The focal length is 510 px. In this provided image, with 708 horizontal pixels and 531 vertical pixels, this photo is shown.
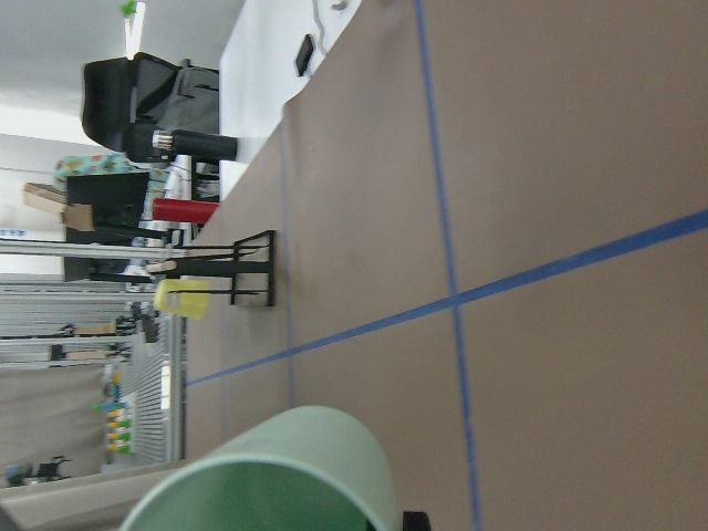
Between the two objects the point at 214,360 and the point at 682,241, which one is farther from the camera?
the point at 214,360

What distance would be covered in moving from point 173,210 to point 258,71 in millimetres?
452

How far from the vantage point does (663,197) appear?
0.300 m

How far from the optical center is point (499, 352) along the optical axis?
0.411m

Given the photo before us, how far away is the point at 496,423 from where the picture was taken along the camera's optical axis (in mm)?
411

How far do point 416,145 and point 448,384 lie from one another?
0.239m

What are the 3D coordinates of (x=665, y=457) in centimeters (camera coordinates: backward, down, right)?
(-29.3, 11.2, 18.0)

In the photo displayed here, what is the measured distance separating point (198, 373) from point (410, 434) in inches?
37.86

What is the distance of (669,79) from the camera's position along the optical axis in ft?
0.983

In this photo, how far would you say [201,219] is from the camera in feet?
4.857

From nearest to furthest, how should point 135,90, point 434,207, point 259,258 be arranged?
point 434,207 → point 259,258 → point 135,90

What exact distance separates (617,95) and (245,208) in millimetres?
821

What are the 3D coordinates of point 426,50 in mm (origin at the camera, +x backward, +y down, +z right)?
(-514, -215, 73)

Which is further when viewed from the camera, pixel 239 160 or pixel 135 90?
pixel 135 90

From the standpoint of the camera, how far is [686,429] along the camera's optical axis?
0.931 feet

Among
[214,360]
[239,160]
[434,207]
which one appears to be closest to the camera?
[434,207]

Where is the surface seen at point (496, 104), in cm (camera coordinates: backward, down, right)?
(-42.5, -13.3, 11.8)

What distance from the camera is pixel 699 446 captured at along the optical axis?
278 mm

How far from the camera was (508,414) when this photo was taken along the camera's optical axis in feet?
1.312

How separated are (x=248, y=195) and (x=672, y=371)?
0.860 metres

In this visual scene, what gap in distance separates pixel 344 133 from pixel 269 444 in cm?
57.8

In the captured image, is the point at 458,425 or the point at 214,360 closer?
the point at 458,425

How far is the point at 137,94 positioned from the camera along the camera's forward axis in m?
2.430
